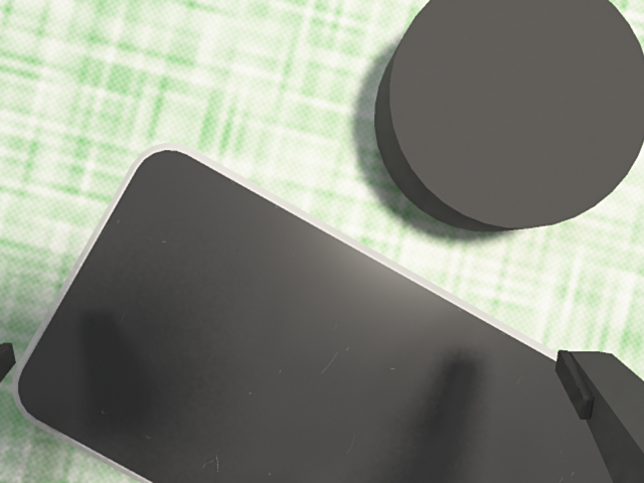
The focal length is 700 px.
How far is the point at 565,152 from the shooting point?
0.151 m

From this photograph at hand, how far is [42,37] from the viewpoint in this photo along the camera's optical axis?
0.561 feet

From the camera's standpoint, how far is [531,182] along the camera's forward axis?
0.494 feet

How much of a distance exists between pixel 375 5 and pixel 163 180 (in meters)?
0.069

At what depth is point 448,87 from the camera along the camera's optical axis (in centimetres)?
15.0

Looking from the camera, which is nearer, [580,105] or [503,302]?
[580,105]

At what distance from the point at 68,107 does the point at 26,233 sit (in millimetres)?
33

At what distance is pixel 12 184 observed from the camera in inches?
6.70

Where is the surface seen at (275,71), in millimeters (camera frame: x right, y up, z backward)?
(-12, 42, -174)

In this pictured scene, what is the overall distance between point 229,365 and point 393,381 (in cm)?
3.9

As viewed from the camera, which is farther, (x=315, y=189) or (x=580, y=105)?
(x=315, y=189)

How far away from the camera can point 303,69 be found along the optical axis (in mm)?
174

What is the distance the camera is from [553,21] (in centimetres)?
15.1

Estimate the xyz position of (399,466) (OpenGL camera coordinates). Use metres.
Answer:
(0.018, -0.053, -0.166)

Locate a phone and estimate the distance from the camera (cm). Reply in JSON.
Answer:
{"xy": [282, 352], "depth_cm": 16.5}

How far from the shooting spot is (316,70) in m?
0.175

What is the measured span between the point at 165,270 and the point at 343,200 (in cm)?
4.7

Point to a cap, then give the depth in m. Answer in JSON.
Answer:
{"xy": [512, 110], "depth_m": 0.151}
